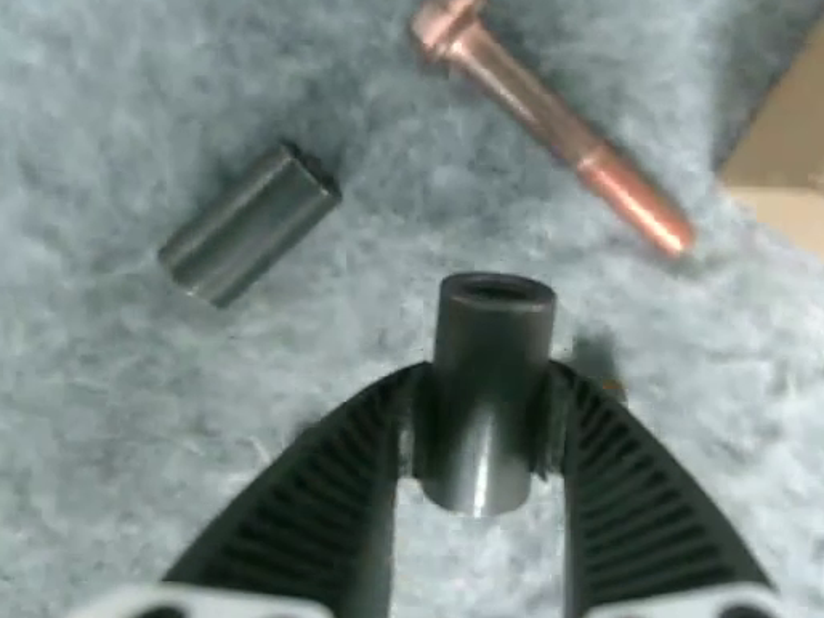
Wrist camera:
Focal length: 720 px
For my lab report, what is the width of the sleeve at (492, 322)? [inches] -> 0.8
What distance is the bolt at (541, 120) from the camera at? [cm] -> 14.9
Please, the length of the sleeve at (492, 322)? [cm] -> 3.8
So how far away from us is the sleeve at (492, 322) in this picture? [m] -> 0.106
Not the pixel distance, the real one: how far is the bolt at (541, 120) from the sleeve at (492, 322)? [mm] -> 57
